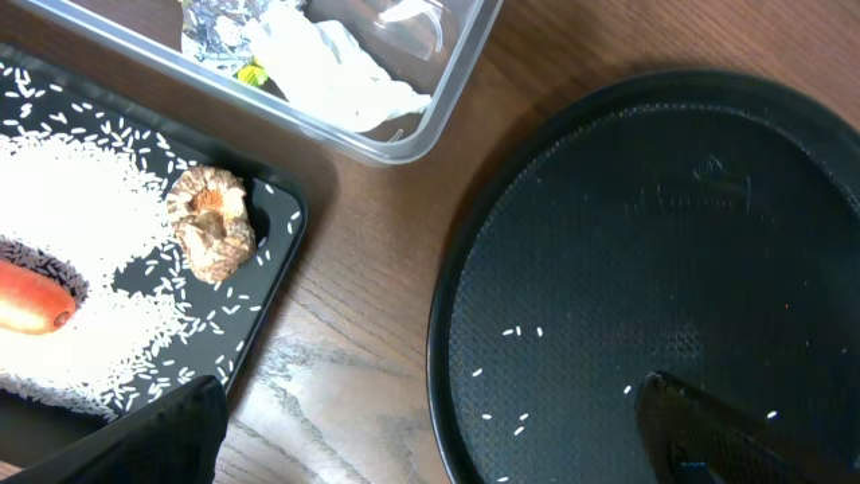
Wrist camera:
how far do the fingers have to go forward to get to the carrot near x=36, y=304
11.9 centimetres
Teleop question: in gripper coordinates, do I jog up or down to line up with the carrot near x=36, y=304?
down
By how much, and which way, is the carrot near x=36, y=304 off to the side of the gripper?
20.9 centimetres to the left
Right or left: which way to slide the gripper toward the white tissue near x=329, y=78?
left
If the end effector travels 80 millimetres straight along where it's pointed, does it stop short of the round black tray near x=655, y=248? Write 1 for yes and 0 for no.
1
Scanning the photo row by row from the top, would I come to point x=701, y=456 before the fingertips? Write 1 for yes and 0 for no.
0
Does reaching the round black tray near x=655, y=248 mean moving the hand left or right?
right
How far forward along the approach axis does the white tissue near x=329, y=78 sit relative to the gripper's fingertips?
18.7 centimetres
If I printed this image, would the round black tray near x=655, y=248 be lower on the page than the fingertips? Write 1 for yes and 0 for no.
0
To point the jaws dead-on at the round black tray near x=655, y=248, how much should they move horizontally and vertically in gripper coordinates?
14.8 centimetres to the right; 5.9 centimetres down
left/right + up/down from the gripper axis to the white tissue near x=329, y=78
5.8 centimetres to the left; 4.8 centimetres up
